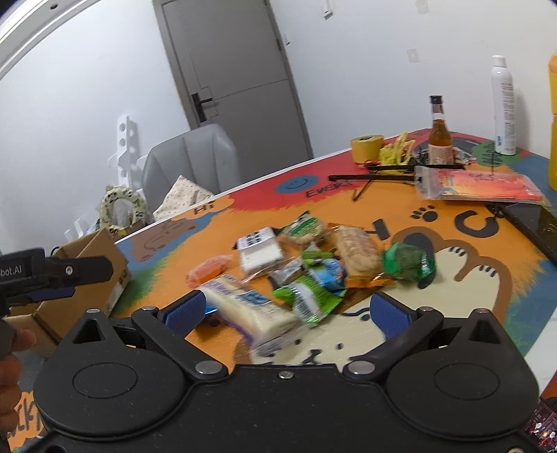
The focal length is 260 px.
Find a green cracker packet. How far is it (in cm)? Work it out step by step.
Location: (310, 301)
Opposite edges: (291, 283), (327, 315)
Apparent size = √((327 − 291)² + (315 − 283)²) = 48 px
Physical size ≈ 4.5 cm
Depth = focal length × physical size / apparent size = 260 × 4.5 / 48 = 24.4 cm
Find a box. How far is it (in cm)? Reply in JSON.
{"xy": [99, 294], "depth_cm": 29.6}
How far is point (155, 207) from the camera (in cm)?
106.8
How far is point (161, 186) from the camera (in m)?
1.08
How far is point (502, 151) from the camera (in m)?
0.43
